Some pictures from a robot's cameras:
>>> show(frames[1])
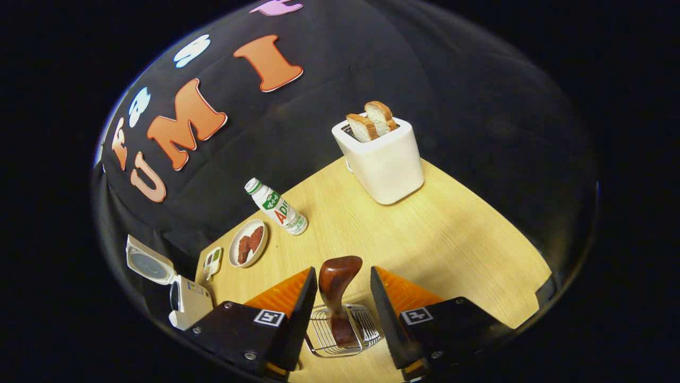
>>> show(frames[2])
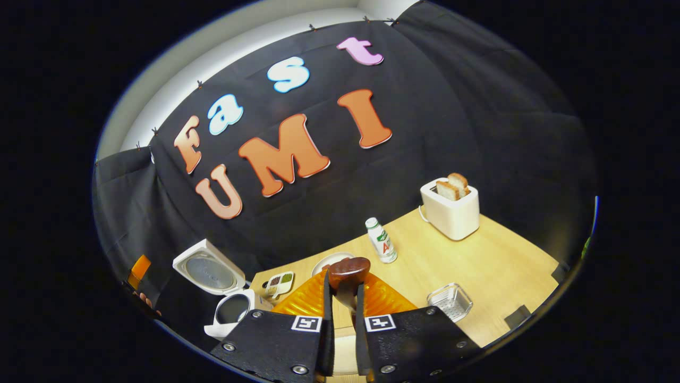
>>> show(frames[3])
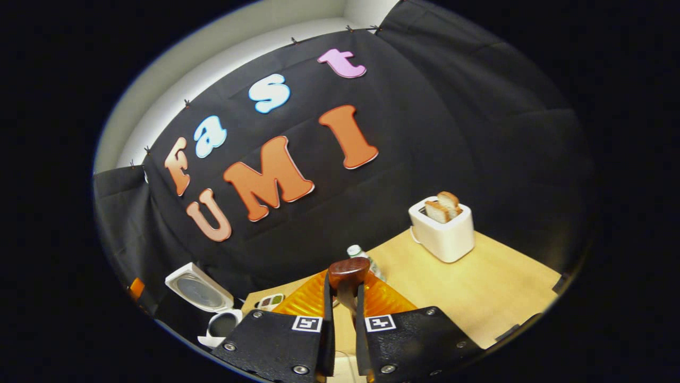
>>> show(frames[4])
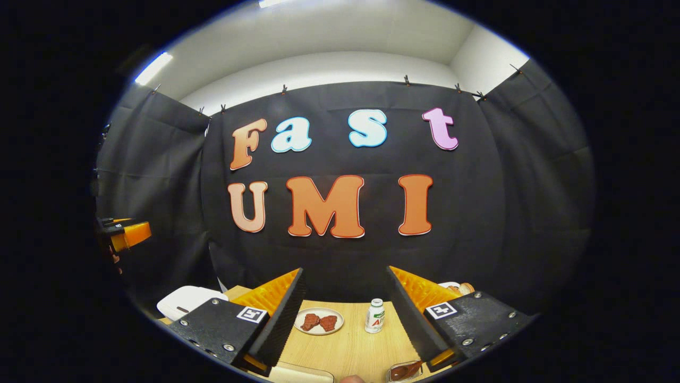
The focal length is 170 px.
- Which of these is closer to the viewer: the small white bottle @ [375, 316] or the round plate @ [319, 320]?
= small white bottle
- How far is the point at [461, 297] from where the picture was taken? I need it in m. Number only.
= 0.063
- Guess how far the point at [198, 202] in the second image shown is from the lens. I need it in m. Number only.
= 0.794
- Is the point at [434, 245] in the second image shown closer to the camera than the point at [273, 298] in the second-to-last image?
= Yep.
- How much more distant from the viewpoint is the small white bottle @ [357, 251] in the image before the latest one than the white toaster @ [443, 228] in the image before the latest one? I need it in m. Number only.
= 0.089
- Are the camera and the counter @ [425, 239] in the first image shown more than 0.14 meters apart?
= Yep.
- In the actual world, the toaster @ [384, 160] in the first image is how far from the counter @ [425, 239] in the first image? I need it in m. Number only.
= 0.171
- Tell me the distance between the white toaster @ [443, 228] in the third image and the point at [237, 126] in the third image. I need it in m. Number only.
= 0.936
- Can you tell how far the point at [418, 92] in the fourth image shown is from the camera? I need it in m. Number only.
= 0.791
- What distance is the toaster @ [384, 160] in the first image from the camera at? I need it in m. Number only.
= 0.262
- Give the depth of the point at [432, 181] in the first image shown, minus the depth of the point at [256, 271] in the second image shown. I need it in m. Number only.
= -0.662
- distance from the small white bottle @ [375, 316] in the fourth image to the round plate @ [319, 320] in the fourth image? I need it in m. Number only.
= 0.243
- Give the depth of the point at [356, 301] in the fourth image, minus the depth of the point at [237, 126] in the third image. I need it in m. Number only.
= 0.100
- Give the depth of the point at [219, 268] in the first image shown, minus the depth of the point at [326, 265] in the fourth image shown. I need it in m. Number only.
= -0.299
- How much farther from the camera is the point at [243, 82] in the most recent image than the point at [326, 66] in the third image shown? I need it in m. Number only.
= 0.322
